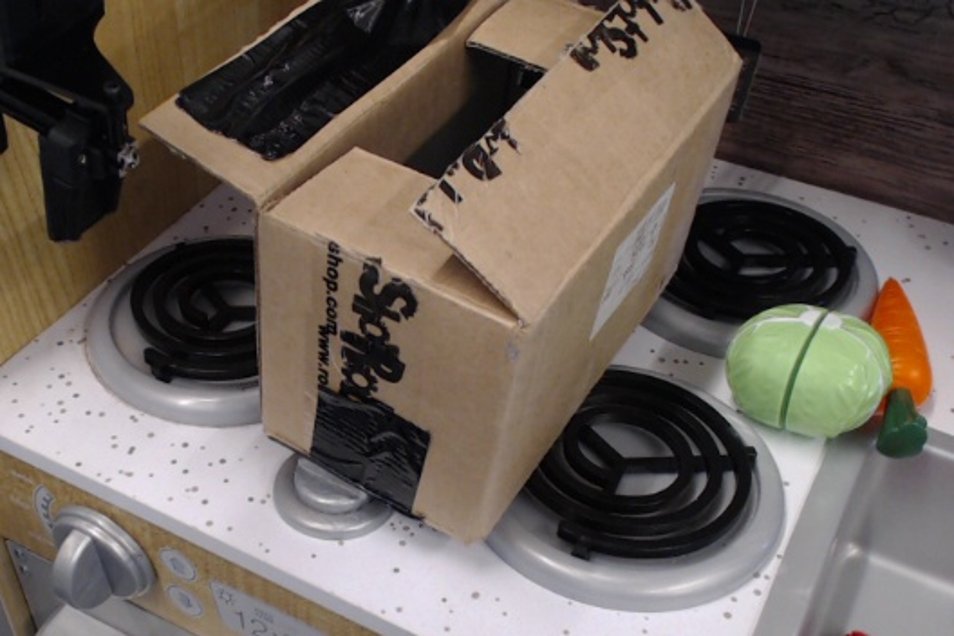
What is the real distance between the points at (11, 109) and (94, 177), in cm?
3.7
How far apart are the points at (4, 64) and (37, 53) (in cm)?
1.2
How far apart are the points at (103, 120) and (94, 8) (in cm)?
4.4
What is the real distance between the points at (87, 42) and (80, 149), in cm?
3.6
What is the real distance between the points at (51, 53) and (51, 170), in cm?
3.7
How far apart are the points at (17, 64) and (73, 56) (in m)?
0.018
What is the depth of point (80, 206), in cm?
37.6
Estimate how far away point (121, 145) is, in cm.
35.9
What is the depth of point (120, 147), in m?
0.358
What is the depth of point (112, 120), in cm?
35.0
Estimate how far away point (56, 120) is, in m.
0.362
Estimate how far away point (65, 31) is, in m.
0.360
